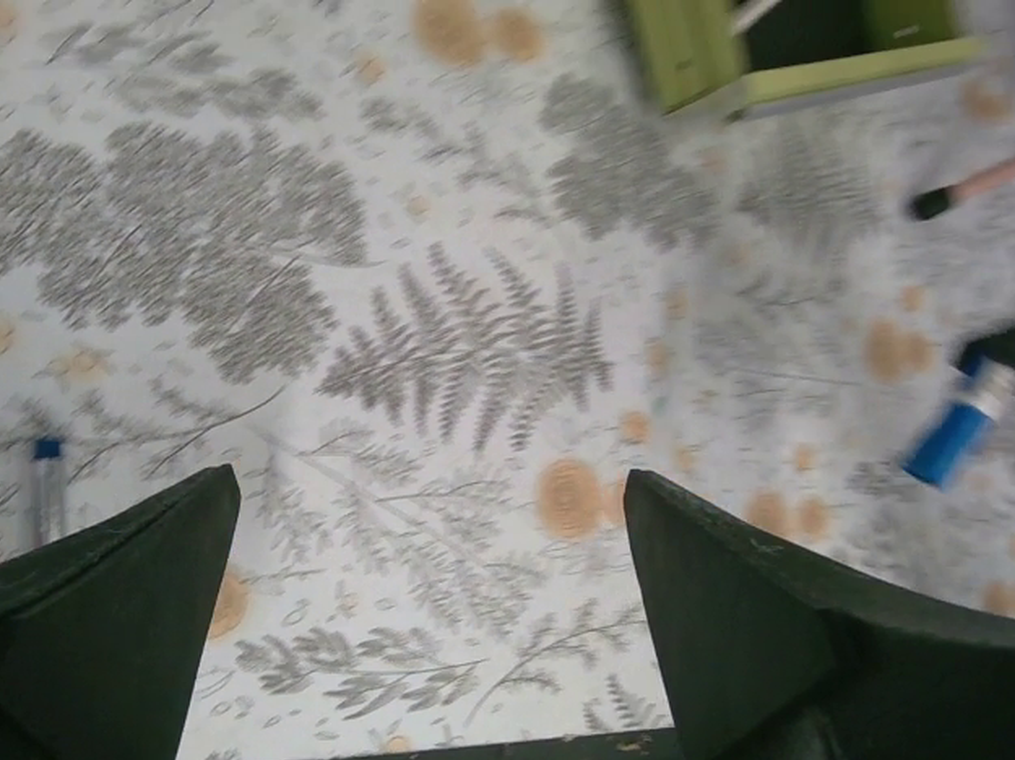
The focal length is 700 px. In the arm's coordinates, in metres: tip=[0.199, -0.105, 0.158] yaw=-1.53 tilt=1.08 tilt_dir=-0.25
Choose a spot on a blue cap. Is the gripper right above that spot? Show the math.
Blue cap: at (949, 445)
Going straight down, the gripper lands at: (257, 488)
Offset right in the image ≈ 0.223 m
Offset up in the image ≈ 0.016 m
Image right, in the arm's axes = (cos(yaw), sin(yaw)) = (cos(-1.53), sin(-1.53)) = (0.041, -0.999)
Image up, in the arm's axes = (-sin(yaw), cos(yaw)) = (0.999, 0.041)
Move = offset right * image right + offset up * image up = 0.223 * (0.041, -0.999) + 0.016 * (0.999, 0.041) = (0.025, -0.222) m
Goal = tip + move = (0.199, -0.105) + (0.025, -0.222) = (0.224, -0.327) m
Length of the move = sqrt(0.025^2 + (-0.222)^2) = 0.223 m
Lined up (within 0.02 m)? 0.223 >= 0.02, so no
